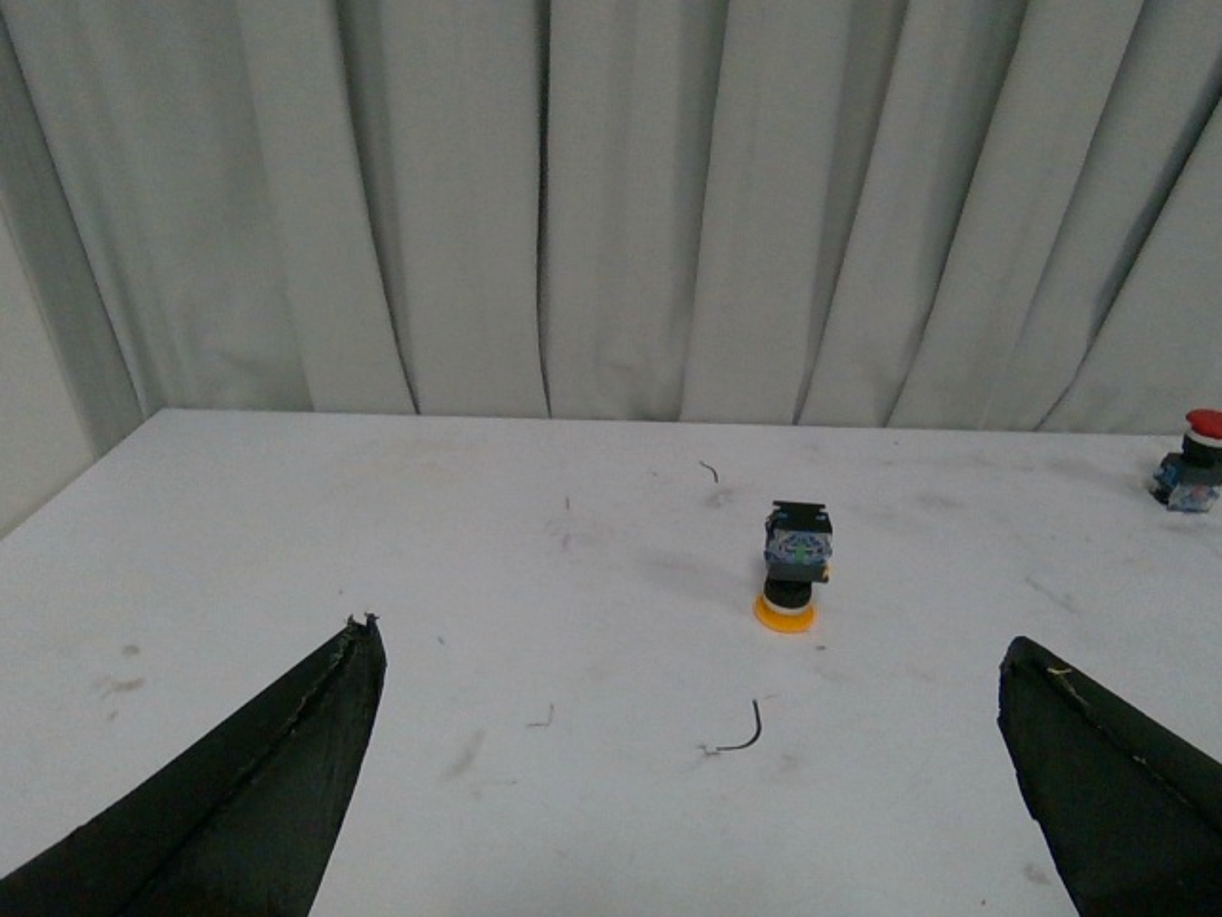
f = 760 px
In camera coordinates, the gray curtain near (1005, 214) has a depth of 569 millimetres.
